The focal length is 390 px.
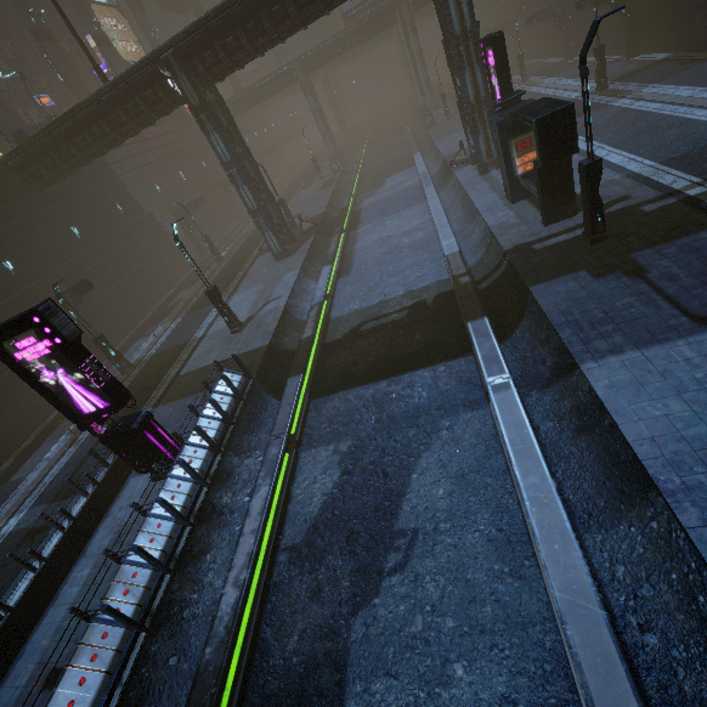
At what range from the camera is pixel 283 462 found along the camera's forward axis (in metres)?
11.7

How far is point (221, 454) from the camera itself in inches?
465

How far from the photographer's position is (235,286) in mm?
26039

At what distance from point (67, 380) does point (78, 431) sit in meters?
9.82

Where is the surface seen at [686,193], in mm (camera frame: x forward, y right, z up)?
(12664, 10418, 4992)

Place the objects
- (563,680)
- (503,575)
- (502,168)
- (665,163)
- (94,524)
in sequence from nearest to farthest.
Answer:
(563,680) → (503,575) → (94,524) → (665,163) → (502,168)

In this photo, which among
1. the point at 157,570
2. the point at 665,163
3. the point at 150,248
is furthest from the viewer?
the point at 150,248

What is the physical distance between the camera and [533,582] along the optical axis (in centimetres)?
698

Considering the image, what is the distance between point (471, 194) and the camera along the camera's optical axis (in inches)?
815

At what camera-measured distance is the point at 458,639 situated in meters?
6.74

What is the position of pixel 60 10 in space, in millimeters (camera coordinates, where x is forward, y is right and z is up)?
(21331, -16283, 18994)

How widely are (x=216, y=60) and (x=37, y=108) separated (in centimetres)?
3419

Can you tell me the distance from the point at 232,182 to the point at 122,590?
71.3 feet

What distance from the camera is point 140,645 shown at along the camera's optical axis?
776 cm

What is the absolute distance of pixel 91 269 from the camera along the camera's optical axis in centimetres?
2662

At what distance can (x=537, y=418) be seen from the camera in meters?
9.55

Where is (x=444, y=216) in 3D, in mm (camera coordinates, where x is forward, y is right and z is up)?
(20939, 4756, 7227)

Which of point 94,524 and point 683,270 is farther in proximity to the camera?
point 94,524

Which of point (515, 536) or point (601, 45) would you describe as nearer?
point (515, 536)

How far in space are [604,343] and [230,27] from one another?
852 inches

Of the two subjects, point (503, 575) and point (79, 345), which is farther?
point (79, 345)

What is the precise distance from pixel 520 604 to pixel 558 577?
1020mm

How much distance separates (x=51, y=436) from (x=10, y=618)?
1197cm
